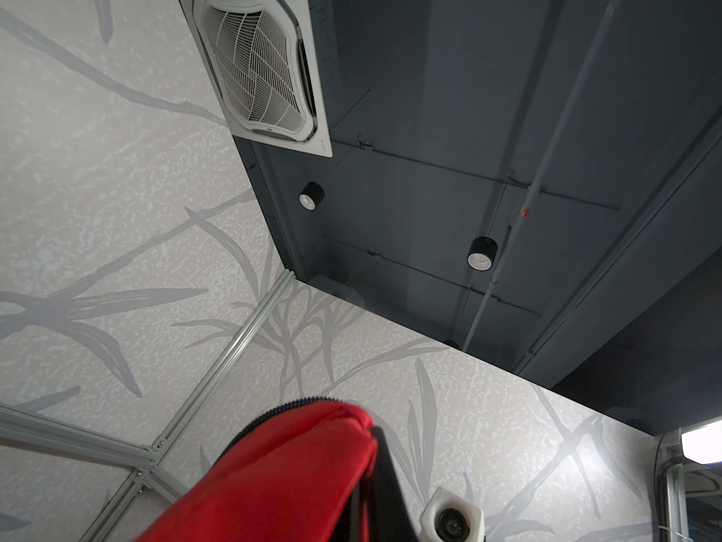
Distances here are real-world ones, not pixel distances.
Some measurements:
range point x=136, y=278 to point x=274, y=315 = 417mm
range point x=621, y=53 to point x=38, y=91 = 2481mm
range point x=328, y=386 to point x=720, y=184 = 2137mm
deeper object, point x=38, y=91 vs point x=621, y=53 = Point x=621, y=53
point x=136, y=278 depth from viewpoint = 570mm
sensor-to-point x=495, y=65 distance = 2052mm
